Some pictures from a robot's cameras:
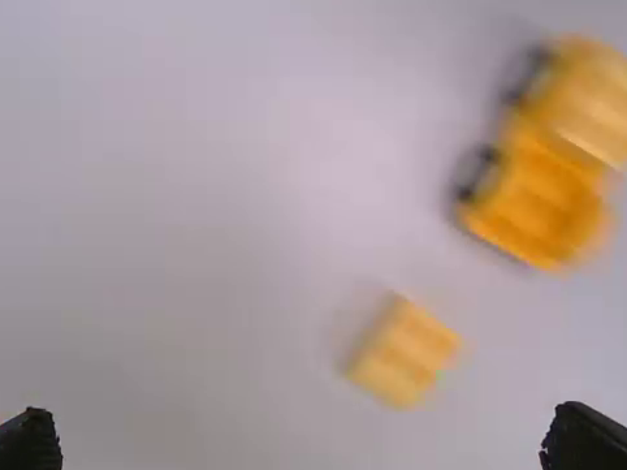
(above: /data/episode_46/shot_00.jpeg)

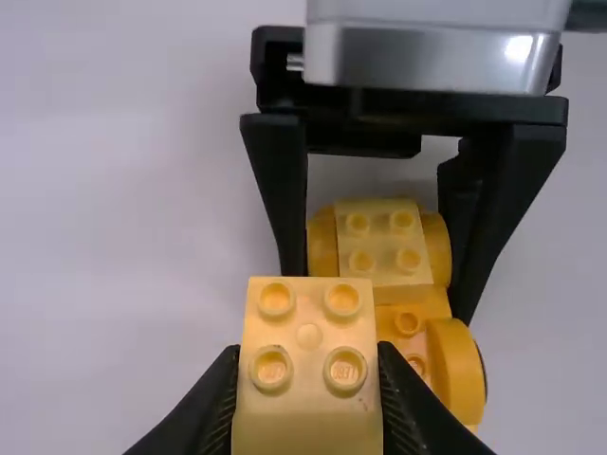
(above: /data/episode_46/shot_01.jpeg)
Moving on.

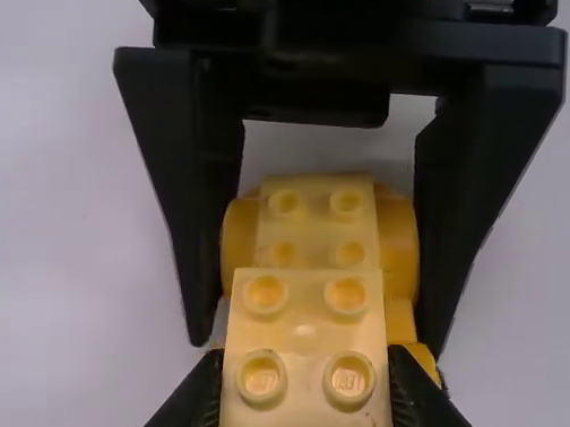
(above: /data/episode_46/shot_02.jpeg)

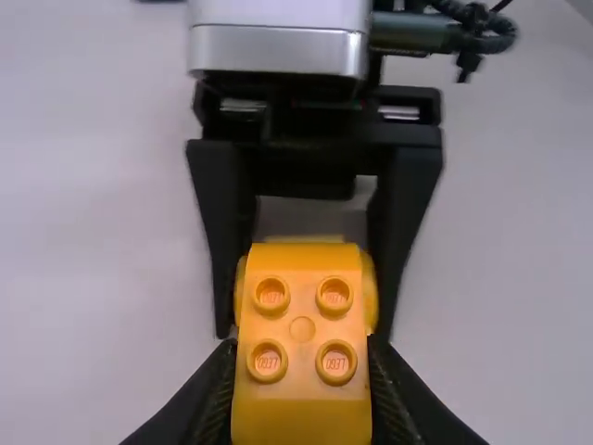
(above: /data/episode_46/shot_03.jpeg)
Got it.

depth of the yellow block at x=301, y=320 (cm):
9.1
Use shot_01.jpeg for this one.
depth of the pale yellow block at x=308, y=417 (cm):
7.6
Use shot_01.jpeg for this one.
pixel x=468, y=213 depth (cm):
15.6
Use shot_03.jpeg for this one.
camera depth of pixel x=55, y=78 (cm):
29.3
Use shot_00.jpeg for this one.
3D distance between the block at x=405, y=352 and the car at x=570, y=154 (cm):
11.1
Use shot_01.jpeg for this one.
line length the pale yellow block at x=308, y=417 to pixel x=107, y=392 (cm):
11.6
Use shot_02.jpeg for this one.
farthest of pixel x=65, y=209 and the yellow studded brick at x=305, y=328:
pixel x=65, y=209
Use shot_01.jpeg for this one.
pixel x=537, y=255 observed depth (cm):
17.2
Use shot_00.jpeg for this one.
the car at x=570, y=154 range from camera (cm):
21.9
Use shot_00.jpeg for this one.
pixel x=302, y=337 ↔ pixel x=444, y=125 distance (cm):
12.0
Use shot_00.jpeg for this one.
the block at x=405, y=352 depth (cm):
22.9
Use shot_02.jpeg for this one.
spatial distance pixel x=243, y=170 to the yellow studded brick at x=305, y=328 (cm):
10.4
